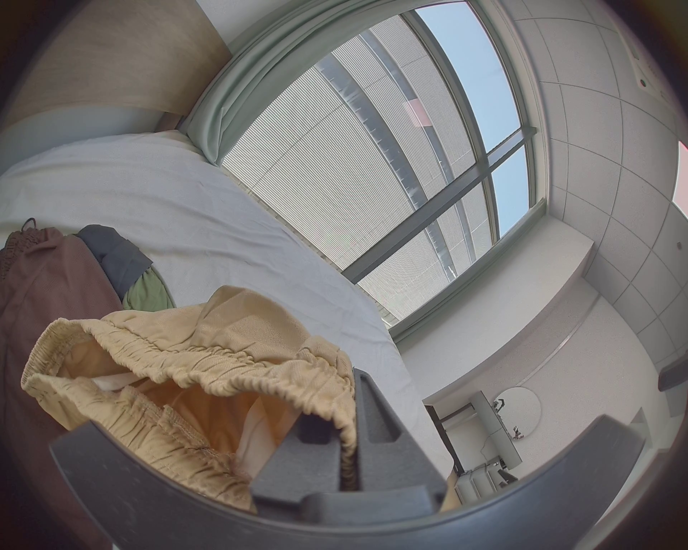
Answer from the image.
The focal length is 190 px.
Which one is more distant from the lens: pixel [448, 372] or pixel [362, 205]?
A) pixel [362, 205]
B) pixel [448, 372]

B

What distance is pixel [284, 165] from the camera at?
A) 0.3 m
B) 0.5 m
C) 2.0 m
D) 1.0 m

D

depth from camera for pixel [447, 225]
A) 1.6 m
B) 0.8 m

A

Depth-wise, pixel [479, 358] or pixel [249, 217]: which comes first?
A) pixel [479, 358]
B) pixel [249, 217]

B

Under 0.9 m from the camera, pixel [339, 265]?
A) Yes
B) No

B

